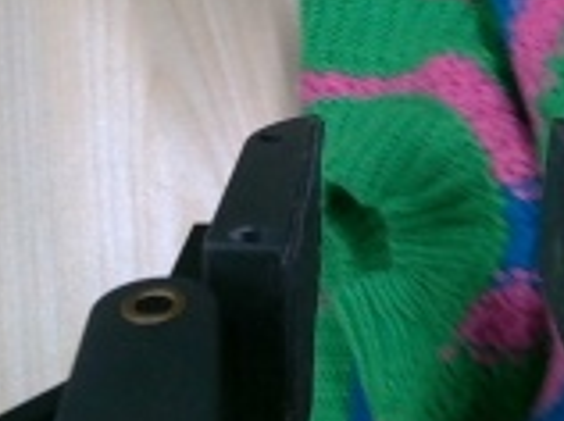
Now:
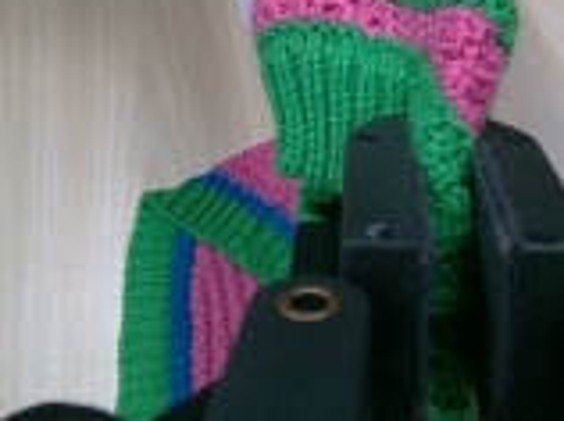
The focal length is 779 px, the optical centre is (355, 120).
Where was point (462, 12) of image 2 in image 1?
moved
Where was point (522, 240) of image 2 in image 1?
on the gripper
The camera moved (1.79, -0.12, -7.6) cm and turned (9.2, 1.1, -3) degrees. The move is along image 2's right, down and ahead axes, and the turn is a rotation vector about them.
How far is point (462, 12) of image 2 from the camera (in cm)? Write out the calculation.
In image 1: it moved, so can't triangulate
Estimated depth ≈ 11.4 cm
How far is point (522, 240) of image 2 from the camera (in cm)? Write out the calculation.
In image 1: it moves with the camera, so can't triangulate
Estimated depth ≈ 7.5 cm
